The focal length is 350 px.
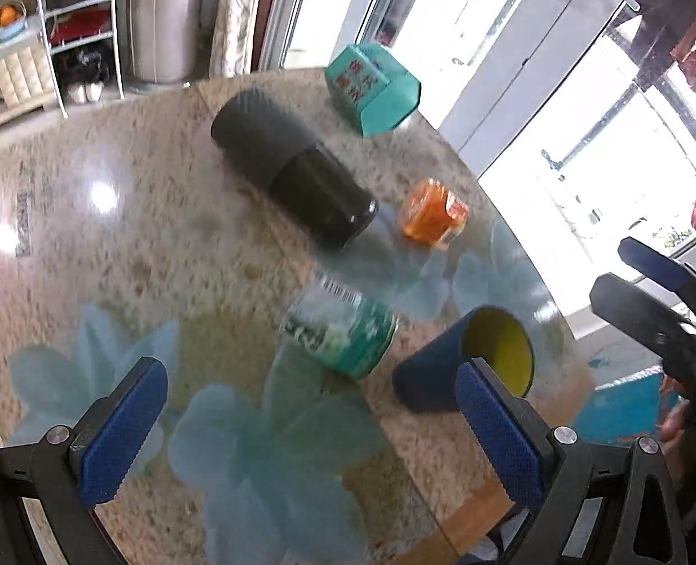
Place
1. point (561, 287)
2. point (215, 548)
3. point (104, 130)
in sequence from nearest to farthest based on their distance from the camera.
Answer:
1. point (215, 548)
2. point (104, 130)
3. point (561, 287)

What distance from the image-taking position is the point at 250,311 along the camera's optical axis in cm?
29.3

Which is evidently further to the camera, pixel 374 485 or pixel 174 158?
pixel 174 158

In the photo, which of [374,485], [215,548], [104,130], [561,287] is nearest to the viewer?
[215,548]

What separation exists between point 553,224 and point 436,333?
2.060 meters

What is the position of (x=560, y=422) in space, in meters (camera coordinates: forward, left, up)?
(0.362, -0.279, -0.184)

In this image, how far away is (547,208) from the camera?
1.989 m

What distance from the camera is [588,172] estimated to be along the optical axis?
5.947ft

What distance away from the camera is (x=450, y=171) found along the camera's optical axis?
1.535ft

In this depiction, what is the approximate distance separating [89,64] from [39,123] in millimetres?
369

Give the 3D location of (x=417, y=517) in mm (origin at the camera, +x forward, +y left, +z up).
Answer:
(265, -69, -220)

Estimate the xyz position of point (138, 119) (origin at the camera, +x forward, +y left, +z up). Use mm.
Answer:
(329, 251, 196)

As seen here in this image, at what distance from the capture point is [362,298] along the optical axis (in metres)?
0.267

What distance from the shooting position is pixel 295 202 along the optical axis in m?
0.303

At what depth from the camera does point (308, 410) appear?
27.6 centimetres

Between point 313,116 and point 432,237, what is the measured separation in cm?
22.8

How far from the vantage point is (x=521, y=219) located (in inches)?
71.85

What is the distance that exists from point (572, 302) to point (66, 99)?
2.875 m

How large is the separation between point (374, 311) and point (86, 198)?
304mm

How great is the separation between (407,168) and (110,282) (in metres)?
0.374

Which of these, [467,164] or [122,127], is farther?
[467,164]

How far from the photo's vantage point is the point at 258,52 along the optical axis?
4.534 ft

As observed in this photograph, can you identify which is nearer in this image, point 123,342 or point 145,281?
point 123,342
